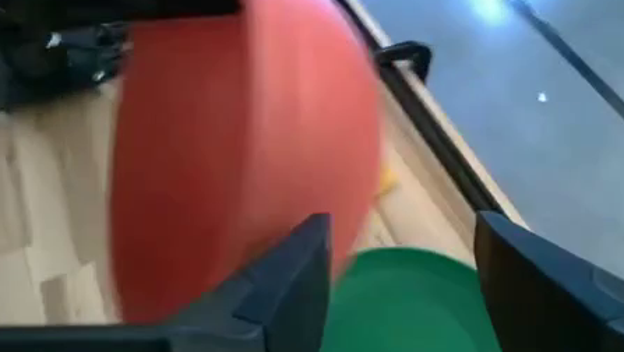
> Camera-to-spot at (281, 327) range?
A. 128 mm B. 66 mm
B
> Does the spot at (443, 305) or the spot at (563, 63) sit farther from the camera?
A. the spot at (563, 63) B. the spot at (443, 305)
A
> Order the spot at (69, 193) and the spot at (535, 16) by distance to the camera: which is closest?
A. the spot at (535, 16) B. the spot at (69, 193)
B
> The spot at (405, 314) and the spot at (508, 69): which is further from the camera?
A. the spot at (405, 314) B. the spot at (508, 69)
B
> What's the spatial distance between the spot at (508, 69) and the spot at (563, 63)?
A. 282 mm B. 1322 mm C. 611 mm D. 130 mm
A
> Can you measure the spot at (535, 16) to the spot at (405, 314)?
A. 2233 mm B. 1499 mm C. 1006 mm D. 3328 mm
A
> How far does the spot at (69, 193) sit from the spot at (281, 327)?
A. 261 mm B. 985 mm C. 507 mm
C
